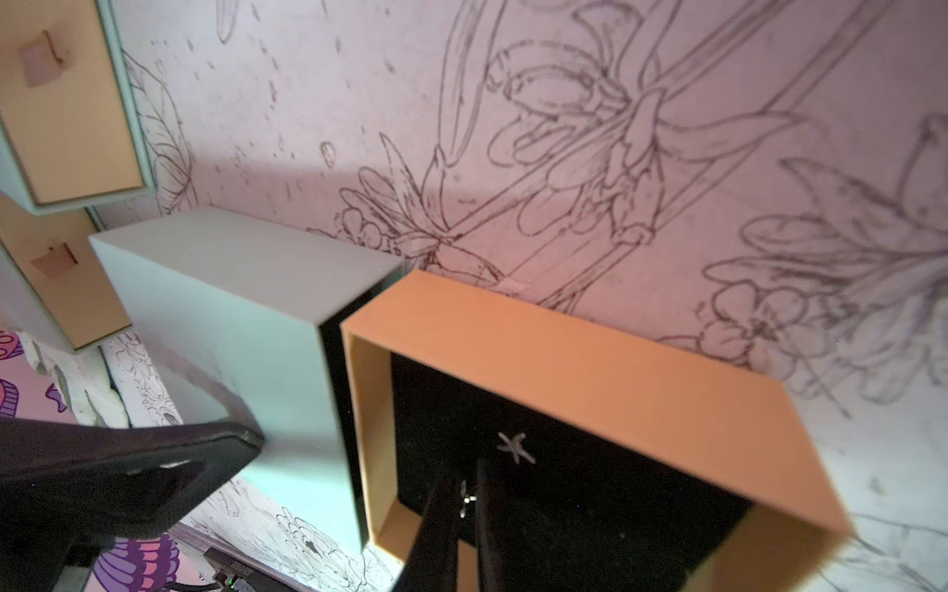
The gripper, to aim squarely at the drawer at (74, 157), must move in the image up.
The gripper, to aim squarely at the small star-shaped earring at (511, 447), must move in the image up.
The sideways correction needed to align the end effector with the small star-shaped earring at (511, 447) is 1.1 centimeters to the right.
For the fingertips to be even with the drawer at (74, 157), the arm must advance 5.9 centimeters.
